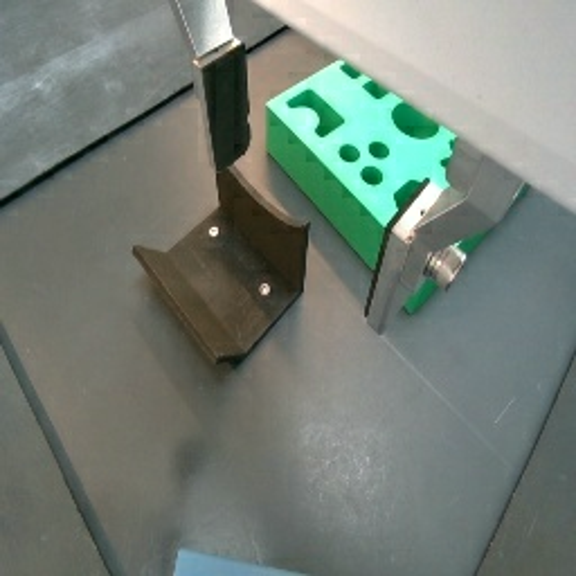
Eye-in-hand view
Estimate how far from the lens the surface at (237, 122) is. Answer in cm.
15.2
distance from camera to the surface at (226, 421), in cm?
28.6
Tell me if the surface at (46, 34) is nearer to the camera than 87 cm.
yes
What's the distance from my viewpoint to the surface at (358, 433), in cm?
28.4
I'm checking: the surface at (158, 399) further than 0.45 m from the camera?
no
